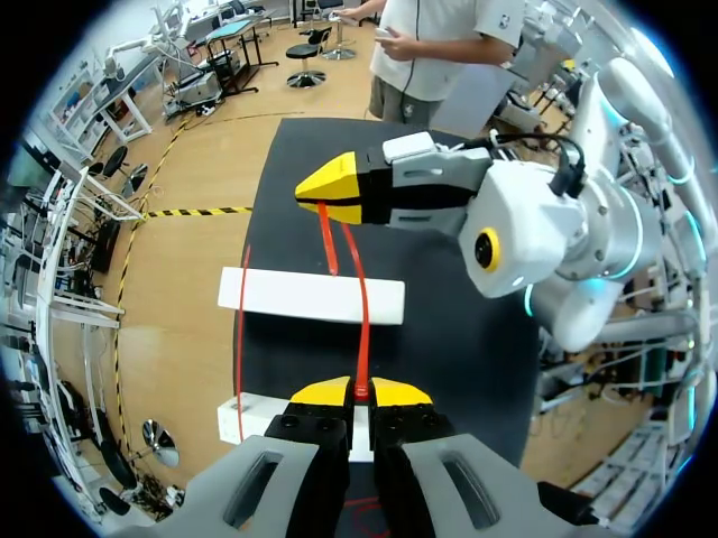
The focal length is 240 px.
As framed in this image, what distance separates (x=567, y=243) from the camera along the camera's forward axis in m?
0.104

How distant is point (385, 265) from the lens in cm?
46.2

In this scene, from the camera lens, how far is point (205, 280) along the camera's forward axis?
1.157 m

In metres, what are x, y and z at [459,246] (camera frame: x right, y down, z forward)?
(0.207, -0.068, 0.488)

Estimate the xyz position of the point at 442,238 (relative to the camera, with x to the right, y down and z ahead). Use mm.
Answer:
(168, -84, 488)

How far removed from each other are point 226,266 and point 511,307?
1340mm

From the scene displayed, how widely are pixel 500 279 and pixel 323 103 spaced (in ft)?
6.674

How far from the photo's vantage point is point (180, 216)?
1220 mm

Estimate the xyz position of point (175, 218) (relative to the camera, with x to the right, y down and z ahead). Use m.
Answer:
(-1.298, -0.406, 1.215)

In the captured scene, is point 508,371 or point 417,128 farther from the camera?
point 417,128

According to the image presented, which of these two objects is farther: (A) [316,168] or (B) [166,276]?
(B) [166,276]

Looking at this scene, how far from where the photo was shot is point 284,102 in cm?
151.0

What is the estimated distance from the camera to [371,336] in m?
0.430

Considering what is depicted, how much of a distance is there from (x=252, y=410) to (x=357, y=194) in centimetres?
34.4

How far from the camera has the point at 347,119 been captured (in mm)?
544

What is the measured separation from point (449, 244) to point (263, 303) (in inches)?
15.10

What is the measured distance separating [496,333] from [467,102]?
1638 mm

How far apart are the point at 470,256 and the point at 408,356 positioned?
315 mm

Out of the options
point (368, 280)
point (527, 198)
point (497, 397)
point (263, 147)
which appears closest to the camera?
point (527, 198)

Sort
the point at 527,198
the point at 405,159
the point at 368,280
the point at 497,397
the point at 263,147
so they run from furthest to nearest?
the point at 263,147 > the point at 497,397 > the point at 368,280 > the point at 405,159 > the point at 527,198

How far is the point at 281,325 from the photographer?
41.8 centimetres

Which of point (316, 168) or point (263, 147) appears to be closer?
point (316, 168)

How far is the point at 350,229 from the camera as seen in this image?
471mm
